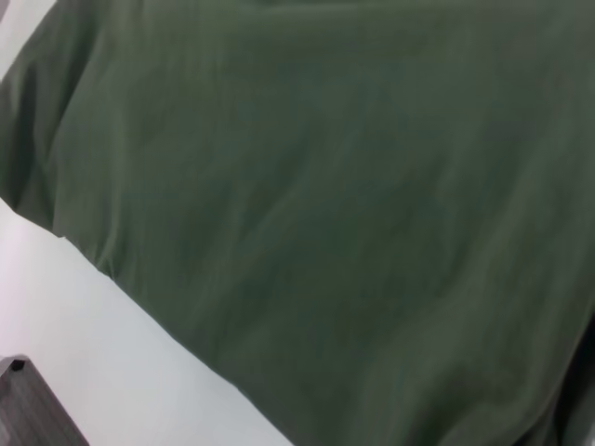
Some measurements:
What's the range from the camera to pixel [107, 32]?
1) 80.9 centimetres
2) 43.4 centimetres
2)
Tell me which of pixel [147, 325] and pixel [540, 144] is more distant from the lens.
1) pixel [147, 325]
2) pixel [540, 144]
1)
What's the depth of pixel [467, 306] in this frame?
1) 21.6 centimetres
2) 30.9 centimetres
1)
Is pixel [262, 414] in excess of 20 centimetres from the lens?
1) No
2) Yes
2)
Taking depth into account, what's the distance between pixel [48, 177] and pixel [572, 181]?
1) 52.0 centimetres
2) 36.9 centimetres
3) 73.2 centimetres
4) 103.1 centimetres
2)
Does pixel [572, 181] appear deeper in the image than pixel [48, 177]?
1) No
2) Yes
1)
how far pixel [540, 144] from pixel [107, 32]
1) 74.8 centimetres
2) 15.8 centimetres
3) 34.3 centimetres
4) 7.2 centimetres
3)
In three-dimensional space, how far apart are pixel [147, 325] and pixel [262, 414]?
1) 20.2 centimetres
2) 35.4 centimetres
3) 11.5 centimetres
3)
